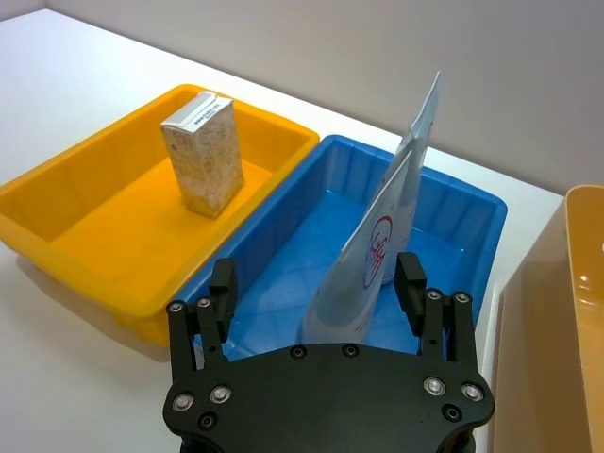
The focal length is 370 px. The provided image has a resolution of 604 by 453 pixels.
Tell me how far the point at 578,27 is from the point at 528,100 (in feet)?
0.255

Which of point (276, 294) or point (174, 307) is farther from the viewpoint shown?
point (276, 294)

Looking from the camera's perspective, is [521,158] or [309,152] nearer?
[309,152]

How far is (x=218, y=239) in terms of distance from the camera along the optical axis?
27.1 cm

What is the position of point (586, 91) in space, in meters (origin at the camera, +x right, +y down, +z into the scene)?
(0.290, -0.138, 0.376)

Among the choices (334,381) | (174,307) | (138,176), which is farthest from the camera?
(138,176)

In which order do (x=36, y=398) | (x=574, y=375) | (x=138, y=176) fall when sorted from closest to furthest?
1. (x=574, y=375)
2. (x=36, y=398)
3. (x=138, y=176)

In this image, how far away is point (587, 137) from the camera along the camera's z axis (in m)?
0.403

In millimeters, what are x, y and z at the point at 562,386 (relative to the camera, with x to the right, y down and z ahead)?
(135, 84, 191)

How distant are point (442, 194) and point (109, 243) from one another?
31.4 centimetres

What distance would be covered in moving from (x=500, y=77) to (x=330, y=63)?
0.208m

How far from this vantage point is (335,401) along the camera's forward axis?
0.104 metres

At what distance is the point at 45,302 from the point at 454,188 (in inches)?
14.37

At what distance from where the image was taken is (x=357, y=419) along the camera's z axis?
0.323 feet

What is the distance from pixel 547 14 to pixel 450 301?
1.150 feet

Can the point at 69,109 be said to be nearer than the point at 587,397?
No

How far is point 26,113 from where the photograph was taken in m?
0.473

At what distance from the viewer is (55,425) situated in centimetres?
24.8

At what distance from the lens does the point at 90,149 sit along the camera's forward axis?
33.7cm

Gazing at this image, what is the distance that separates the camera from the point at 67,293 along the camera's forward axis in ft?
1.024

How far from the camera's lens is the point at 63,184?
0.327 meters

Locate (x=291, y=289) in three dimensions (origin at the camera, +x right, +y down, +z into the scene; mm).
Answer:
(-11, 57, 330)

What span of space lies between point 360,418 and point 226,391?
0.040 meters
